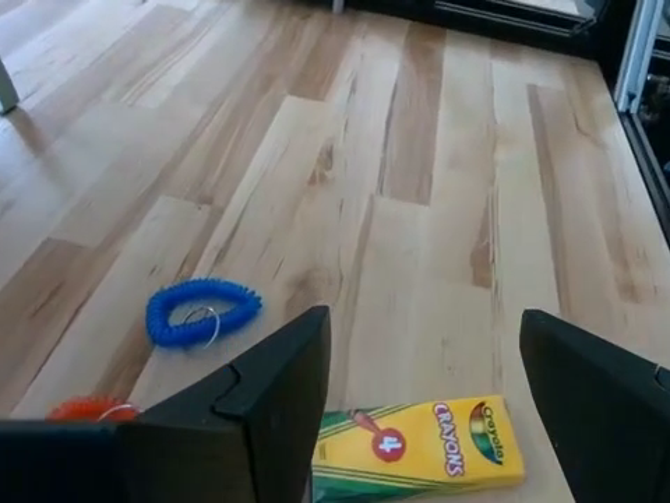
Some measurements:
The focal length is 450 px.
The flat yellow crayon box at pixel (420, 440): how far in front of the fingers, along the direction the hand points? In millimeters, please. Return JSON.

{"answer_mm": 68}

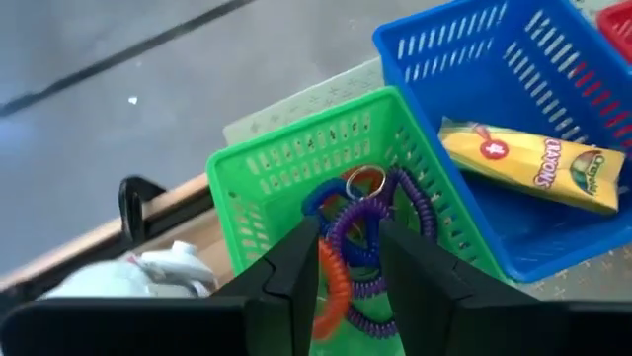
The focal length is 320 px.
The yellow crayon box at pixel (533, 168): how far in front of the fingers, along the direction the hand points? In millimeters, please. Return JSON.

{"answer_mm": 74}

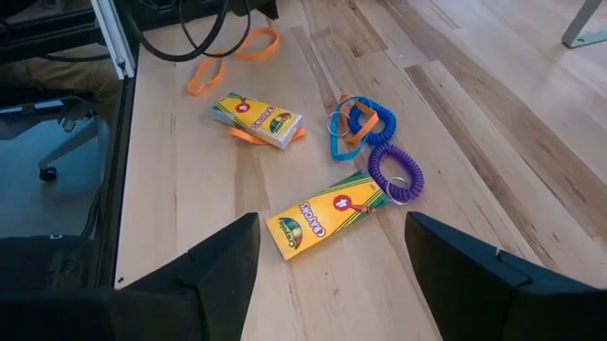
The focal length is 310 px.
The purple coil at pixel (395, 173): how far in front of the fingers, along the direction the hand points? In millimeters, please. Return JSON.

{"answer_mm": 158}

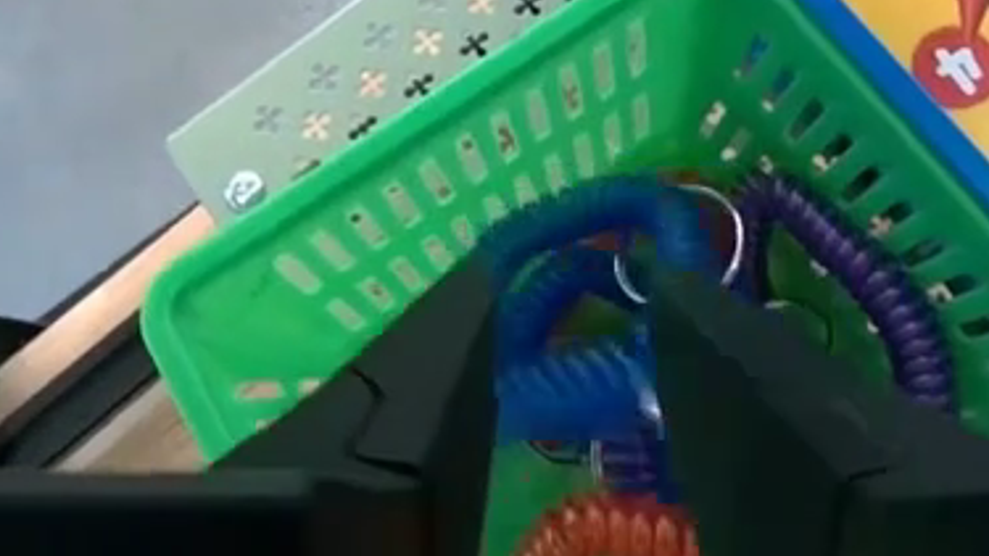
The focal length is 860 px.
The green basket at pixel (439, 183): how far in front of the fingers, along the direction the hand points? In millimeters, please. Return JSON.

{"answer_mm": 38}

